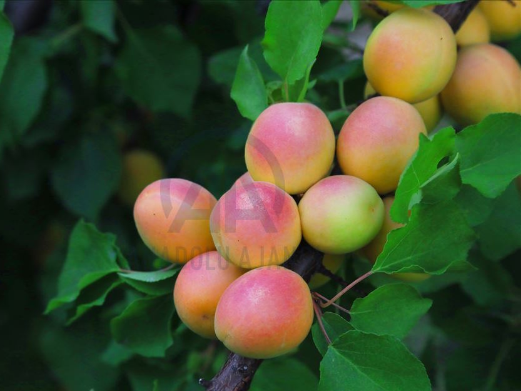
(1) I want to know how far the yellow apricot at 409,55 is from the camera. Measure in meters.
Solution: 0.507 m
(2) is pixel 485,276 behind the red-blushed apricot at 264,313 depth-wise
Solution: Yes
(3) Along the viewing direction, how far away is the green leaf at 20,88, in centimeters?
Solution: 68.5 cm
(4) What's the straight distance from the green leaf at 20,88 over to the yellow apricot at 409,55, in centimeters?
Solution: 28.7 cm
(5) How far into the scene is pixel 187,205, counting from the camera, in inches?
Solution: 19.3 in
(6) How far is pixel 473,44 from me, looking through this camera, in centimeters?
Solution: 56.2 cm
